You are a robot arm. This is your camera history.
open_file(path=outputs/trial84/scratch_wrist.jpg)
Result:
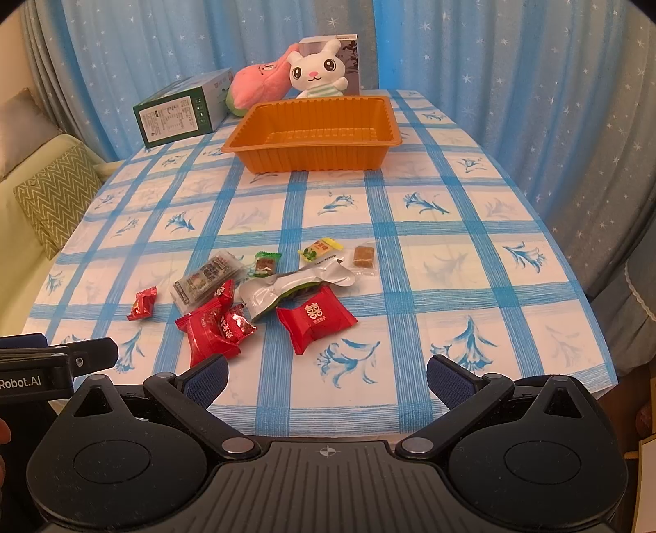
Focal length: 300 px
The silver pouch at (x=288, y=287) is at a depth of 29.5 cm.
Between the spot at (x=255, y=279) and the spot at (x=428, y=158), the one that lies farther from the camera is the spot at (x=428, y=158).
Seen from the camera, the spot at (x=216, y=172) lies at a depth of 50.2 cm.
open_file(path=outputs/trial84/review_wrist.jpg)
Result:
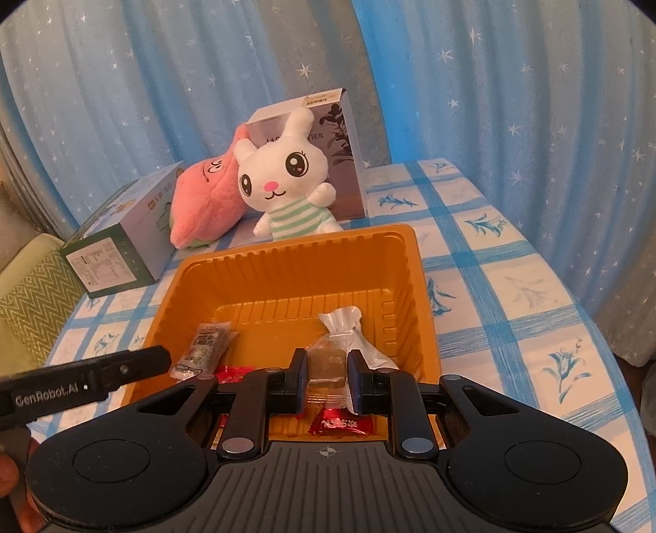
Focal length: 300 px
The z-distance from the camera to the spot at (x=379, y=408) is 9.0 cm.
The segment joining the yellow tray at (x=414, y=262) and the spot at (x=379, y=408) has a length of 18.8 cm.
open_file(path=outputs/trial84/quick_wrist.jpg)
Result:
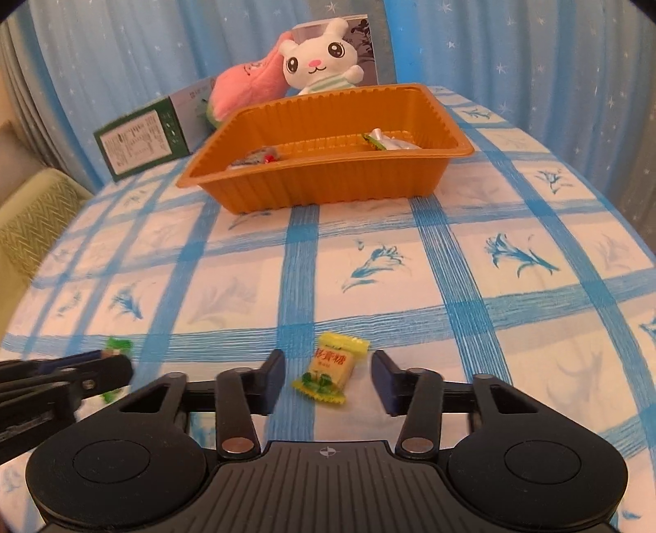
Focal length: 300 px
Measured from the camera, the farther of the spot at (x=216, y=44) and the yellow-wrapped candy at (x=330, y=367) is the spot at (x=216, y=44).
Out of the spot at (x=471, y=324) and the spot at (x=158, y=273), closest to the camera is the spot at (x=471, y=324).
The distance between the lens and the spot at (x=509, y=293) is 19.0 cm.
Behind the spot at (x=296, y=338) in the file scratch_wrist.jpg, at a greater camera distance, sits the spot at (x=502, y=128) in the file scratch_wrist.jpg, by 47.6 cm.
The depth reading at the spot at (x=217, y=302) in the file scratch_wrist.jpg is 29.6 cm.
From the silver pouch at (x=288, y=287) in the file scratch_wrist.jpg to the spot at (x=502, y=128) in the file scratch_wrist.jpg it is 86.5 cm.
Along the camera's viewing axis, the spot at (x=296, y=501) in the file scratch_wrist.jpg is 4.2 cm out.
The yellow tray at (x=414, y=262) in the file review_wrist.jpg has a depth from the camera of 25.8 cm.
